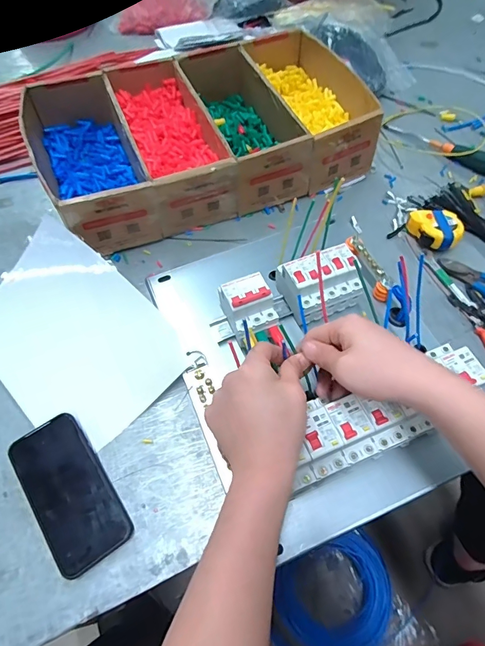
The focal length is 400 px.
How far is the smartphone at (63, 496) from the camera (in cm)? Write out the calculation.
Edges: (35, 429), (101, 560)
True span parallel to the image plane: about 16.1 cm
Span in the image = sqrt((101 - 35)^2 + (560 - 429)^2) = 147 px
Depth = focal length * true span / span in the image = 400 * 16.1 / 147 = 43.8 cm
